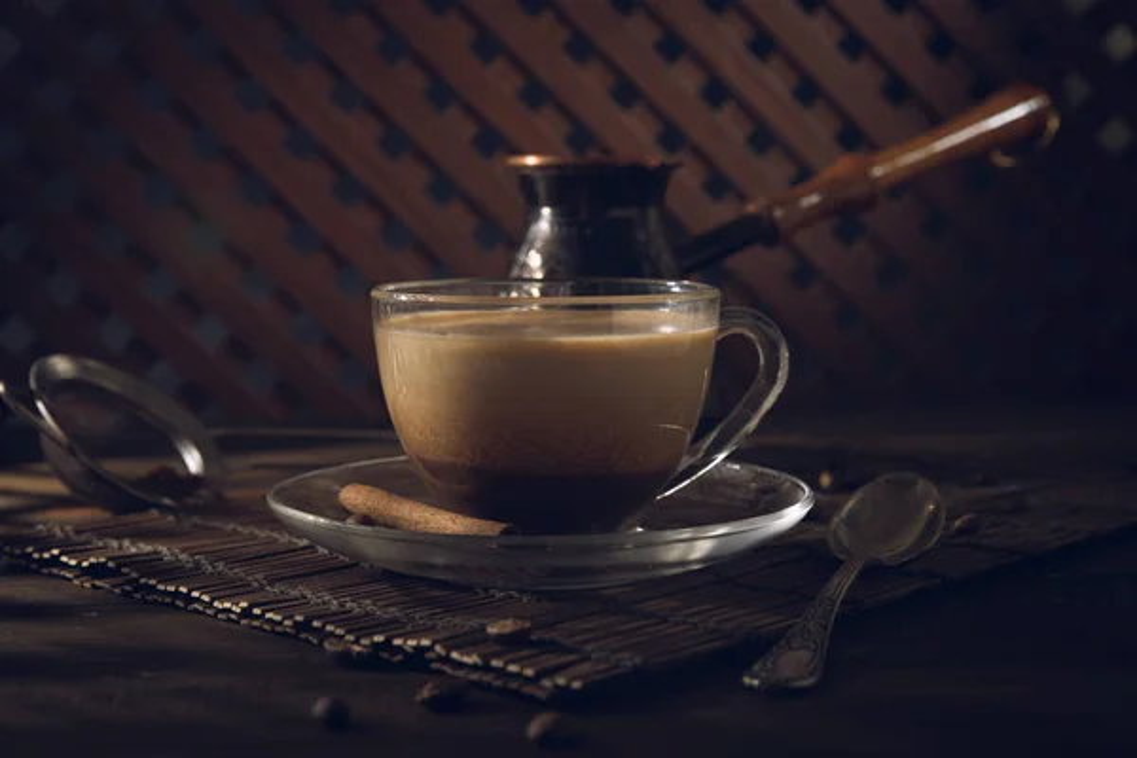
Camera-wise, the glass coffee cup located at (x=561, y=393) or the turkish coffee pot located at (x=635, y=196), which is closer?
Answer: the glass coffee cup
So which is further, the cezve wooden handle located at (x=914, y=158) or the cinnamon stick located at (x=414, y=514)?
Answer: the cezve wooden handle
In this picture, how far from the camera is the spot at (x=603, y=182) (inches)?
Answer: 31.4 in
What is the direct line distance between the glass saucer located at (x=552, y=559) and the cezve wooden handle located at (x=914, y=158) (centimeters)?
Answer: 31.5 cm
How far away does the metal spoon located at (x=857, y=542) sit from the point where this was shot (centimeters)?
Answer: 68.2 cm
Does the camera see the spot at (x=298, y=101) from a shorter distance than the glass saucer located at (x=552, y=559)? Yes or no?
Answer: no
